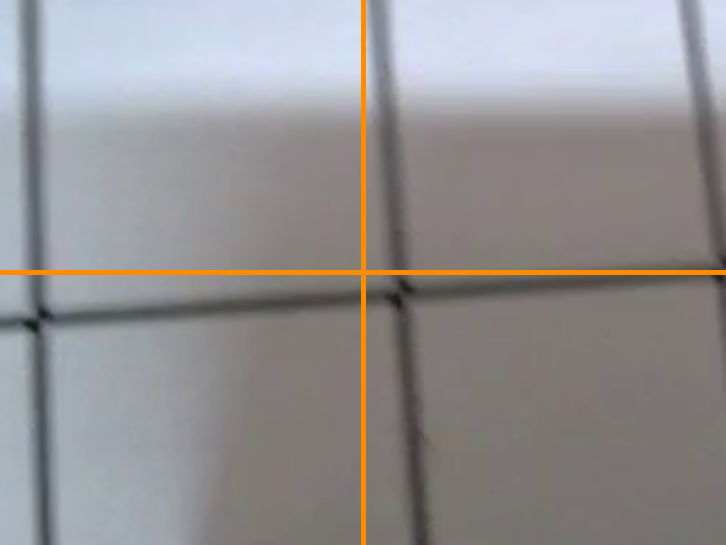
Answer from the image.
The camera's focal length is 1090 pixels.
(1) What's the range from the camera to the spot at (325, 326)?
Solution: Approx. 31.6 centimeters
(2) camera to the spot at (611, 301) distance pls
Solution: Approx. 32.2 centimeters
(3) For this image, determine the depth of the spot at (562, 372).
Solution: Approx. 31.8 centimeters
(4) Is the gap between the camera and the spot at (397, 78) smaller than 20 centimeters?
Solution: Nope
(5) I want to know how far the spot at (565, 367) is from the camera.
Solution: Approx. 31.9 centimeters
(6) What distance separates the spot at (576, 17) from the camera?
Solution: Approx. 33.4 centimeters
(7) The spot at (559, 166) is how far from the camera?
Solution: Approx. 32.7 centimeters
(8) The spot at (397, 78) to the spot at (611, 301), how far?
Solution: Approx. 9.3 centimeters
